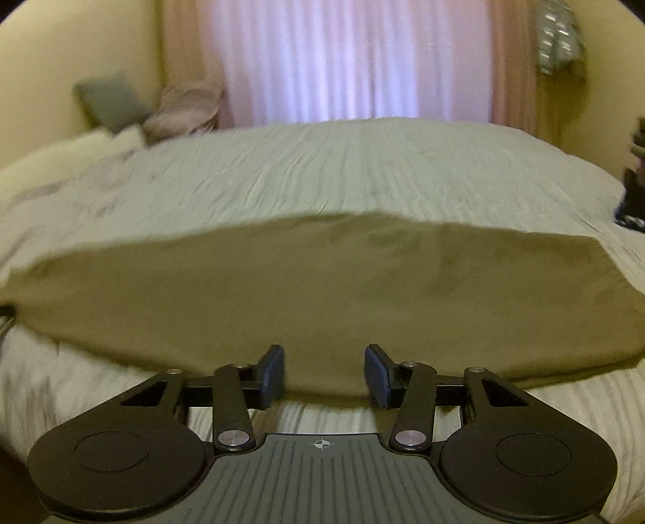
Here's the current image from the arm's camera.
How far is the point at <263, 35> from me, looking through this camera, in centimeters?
Roughly 134.5cm
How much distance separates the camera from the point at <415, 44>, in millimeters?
Roughly 1315mm
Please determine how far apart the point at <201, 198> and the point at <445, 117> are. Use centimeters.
Roughly 166.3cm
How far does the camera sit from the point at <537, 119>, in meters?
Roughly 1.390m
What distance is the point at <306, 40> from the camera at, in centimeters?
Roughly 136.0cm
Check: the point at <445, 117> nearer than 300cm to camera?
Yep
